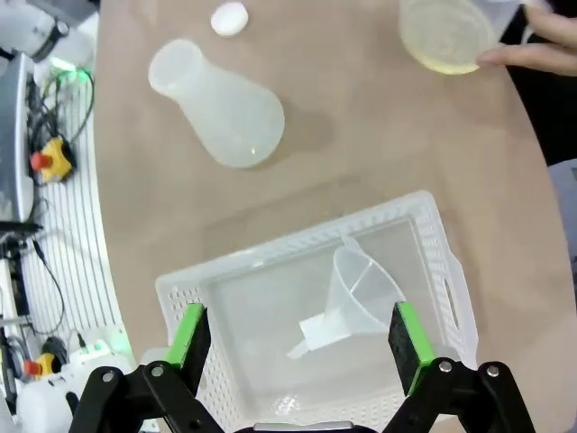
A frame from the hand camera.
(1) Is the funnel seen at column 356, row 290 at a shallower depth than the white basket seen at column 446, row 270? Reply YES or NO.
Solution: NO
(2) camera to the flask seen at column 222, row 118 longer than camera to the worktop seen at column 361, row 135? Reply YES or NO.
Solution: NO
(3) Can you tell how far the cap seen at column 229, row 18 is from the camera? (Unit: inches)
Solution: About 15.7 in.
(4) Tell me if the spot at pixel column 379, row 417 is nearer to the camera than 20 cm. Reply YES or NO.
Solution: NO
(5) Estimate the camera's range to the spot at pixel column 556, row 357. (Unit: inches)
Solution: Approximately 10.9 in.
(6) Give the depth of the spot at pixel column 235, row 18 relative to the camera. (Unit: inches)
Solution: I'd estimate 15.6 in.
